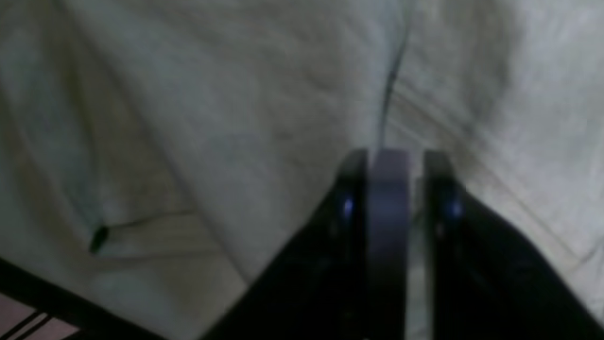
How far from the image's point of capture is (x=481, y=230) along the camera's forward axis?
3.22 inches

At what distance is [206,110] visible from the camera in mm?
164

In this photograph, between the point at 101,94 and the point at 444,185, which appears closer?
the point at 444,185

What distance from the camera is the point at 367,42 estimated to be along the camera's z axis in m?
0.148

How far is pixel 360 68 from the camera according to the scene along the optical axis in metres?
0.150

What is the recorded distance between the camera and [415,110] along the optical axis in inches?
5.98

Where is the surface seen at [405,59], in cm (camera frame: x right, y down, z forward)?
(3.1, -3.2, 15.3)

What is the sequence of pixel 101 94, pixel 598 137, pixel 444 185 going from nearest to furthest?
pixel 444 185 → pixel 598 137 → pixel 101 94

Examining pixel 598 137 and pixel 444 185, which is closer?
pixel 444 185

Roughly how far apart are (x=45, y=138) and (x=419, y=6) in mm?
130

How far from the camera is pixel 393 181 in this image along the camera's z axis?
92 mm

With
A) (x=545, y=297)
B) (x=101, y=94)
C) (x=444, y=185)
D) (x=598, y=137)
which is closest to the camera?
(x=545, y=297)

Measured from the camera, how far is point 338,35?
0.149 meters

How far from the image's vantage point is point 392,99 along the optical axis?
0.154 meters

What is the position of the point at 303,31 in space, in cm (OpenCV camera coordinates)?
(0.2, -3.8, 15.4)

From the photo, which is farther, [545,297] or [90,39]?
[90,39]

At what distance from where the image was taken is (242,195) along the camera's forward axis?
0.155 metres

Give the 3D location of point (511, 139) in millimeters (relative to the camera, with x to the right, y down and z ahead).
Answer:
(59, -9, 141)

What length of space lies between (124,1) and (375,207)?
0.115 metres

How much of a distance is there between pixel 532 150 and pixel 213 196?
0.092 m

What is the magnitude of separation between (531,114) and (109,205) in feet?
0.464

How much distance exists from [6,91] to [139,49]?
5.8 centimetres

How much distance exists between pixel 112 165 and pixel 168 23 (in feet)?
0.175
